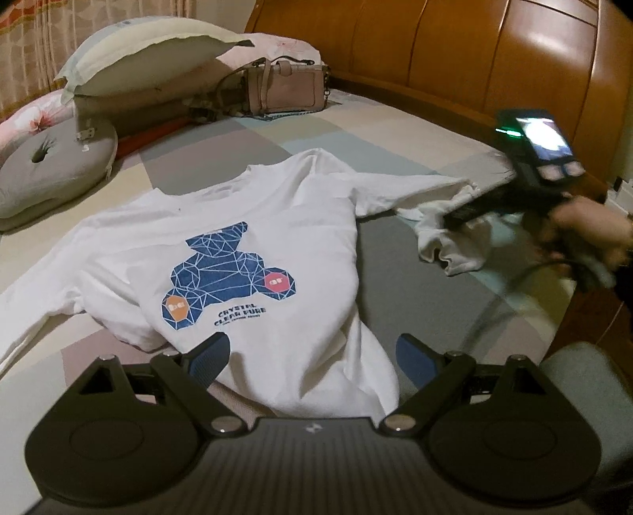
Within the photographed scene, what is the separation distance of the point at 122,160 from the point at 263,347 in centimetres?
56.5

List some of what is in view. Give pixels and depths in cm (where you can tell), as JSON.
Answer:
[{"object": "cable", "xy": [498, 300]}, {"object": "wooden headboard", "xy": [455, 51], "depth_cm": 57.5}, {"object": "pink handbag", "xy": [284, 91], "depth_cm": 65.4}, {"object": "white long-sleeved shirt", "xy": [244, 222]}, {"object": "grey round cushion", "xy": [52, 169]}]

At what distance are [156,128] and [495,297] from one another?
773 mm

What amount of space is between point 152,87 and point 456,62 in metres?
0.796

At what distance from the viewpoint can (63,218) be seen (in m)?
0.353

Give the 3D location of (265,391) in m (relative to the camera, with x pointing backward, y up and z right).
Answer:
(-0.152, -0.069, -0.027)

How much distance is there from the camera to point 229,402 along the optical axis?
0.611ft

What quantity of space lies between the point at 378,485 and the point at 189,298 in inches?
7.63

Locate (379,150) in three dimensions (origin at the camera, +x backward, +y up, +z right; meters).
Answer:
(-0.519, 0.220, 0.125)

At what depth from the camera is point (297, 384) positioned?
151 mm

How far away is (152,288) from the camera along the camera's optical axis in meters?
0.208

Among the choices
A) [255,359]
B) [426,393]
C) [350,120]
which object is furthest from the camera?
[350,120]

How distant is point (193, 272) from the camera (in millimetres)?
222

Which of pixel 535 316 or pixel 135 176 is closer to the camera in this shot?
pixel 535 316

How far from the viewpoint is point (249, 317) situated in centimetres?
19.0

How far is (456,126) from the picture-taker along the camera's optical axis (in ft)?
2.192

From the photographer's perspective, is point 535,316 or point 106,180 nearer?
point 535,316

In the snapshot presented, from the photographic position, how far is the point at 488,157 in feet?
1.803
